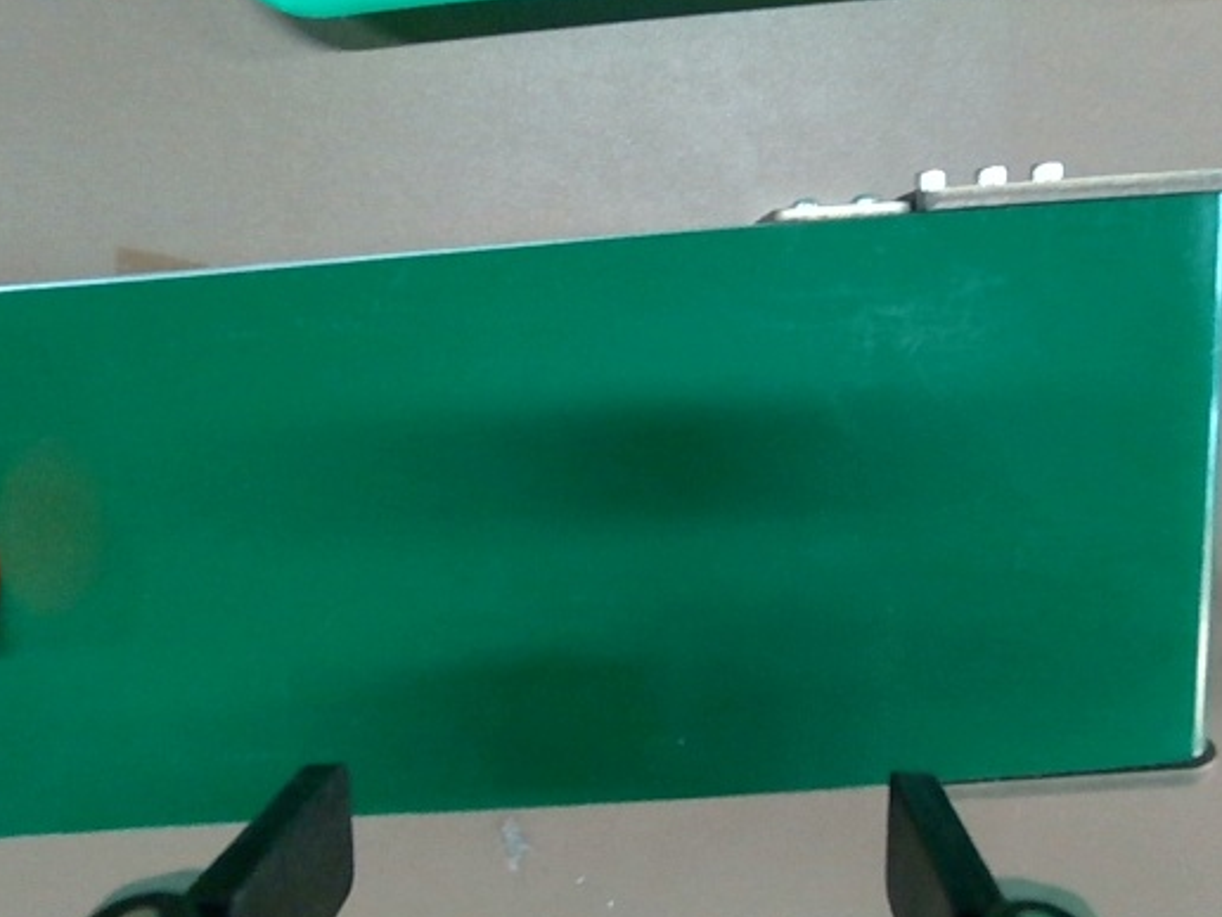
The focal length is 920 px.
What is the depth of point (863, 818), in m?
0.328
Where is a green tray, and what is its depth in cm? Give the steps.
Pixel: (768, 505)
Edge pixels: (562, 245), (595, 799)
Size in the image = √((595 - 562)² + (799 - 245)²) = 555 px
Real size ≈ 14.5 cm
Depth = focal length × real size / size in the image = 920 × 14.5 / 555 = 24.0 cm
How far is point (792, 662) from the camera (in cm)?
24.0
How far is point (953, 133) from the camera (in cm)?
27.9
